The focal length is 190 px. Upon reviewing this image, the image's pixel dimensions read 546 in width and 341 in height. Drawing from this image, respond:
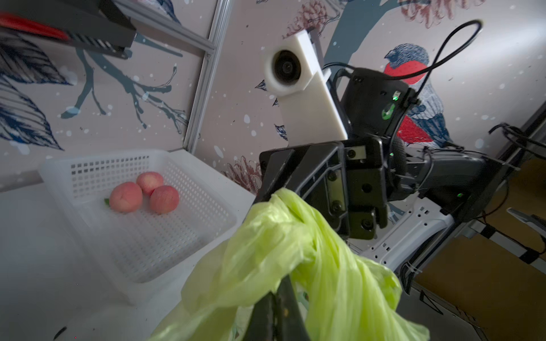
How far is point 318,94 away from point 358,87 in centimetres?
8.9

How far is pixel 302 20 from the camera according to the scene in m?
0.65

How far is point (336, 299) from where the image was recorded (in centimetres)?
7.5

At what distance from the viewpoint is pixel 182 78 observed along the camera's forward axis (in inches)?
29.69

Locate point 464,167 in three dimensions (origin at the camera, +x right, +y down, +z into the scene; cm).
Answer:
(29.9, 0.1, 29.7)

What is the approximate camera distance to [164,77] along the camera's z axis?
0.69 m

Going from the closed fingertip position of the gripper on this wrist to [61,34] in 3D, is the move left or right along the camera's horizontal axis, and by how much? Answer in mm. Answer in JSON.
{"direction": "left", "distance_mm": 324}

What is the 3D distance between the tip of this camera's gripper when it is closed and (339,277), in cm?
3.3

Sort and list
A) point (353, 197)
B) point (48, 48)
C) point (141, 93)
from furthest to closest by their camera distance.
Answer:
1. point (141, 93)
2. point (48, 48)
3. point (353, 197)

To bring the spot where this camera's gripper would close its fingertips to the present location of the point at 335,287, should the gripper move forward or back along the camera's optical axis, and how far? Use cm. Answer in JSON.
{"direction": "back", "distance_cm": 1.8}

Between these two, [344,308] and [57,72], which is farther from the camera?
[57,72]

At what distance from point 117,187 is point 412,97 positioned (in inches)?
22.43

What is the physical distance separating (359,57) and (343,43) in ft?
0.22

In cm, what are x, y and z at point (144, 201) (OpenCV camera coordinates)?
(-34.1, 8.9, 51.5)

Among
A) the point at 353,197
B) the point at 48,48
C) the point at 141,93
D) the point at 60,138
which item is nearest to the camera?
the point at 353,197

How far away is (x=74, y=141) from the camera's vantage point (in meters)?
0.52

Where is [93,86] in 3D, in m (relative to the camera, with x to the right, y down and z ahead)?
(-0.477, -0.200, 0.511)

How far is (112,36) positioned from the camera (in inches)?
13.63

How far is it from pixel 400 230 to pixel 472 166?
17.5 cm

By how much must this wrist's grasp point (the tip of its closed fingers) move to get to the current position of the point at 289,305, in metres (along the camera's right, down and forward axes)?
(0.006, -0.003, -0.025)

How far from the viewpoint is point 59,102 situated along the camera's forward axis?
0.46 m

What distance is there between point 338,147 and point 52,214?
22.88 inches

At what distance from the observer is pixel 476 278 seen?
671 mm

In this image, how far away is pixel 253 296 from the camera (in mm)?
72

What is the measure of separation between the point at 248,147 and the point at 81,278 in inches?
23.96

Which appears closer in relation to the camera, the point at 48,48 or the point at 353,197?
the point at 353,197

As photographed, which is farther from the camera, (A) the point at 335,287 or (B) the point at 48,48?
(B) the point at 48,48
